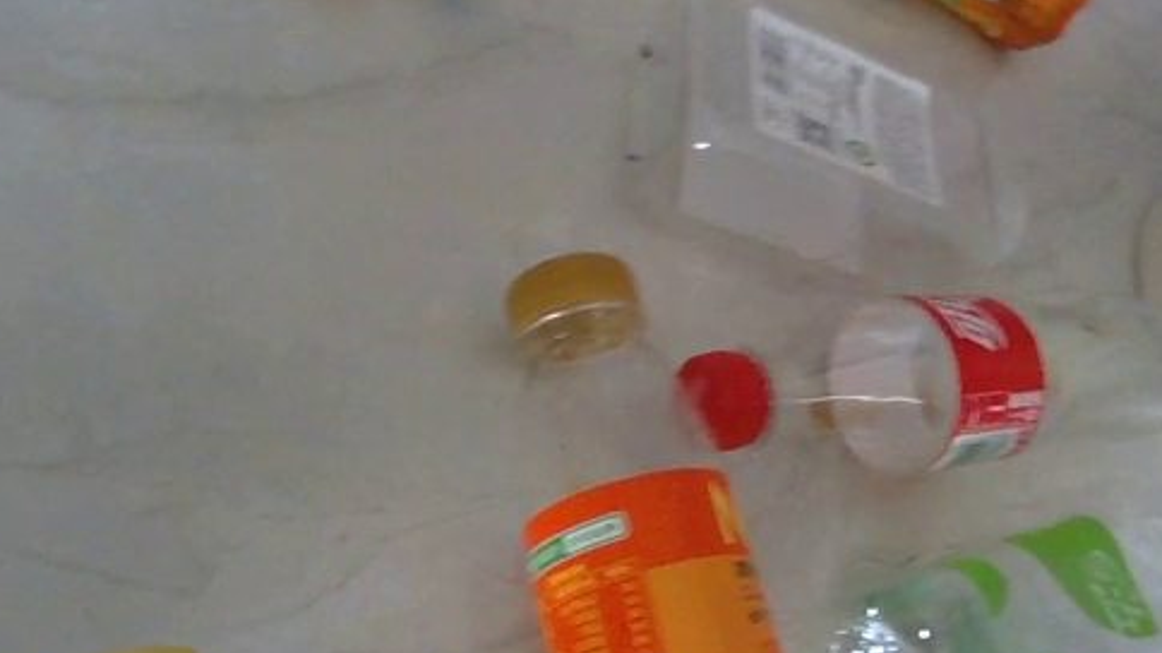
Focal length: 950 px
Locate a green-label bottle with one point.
(992, 646)
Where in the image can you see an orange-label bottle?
(656, 651)
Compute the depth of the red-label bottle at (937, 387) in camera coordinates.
The red-label bottle at (937, 387) sits about 30.2 cm away.
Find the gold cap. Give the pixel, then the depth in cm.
(572, 303), 27.1 cm
